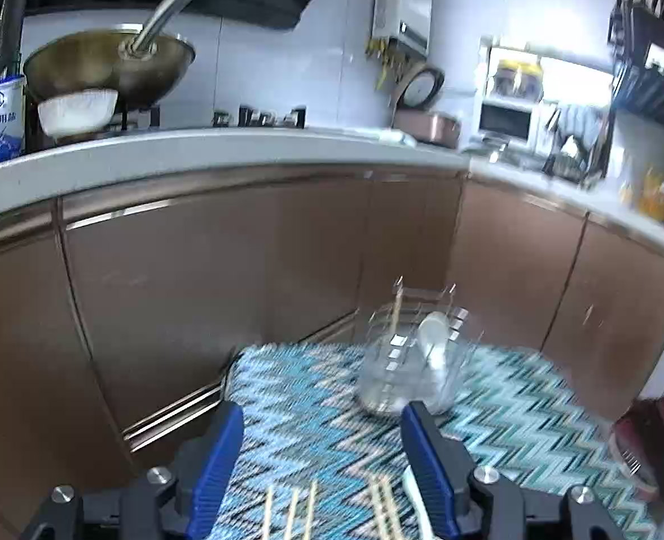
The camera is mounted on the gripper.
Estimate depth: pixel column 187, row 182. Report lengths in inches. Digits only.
14.8
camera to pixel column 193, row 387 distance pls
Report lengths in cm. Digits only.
48.2
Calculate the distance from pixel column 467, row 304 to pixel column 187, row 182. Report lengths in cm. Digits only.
111.7
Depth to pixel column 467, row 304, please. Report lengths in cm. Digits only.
123.3
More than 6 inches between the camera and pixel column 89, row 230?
yes
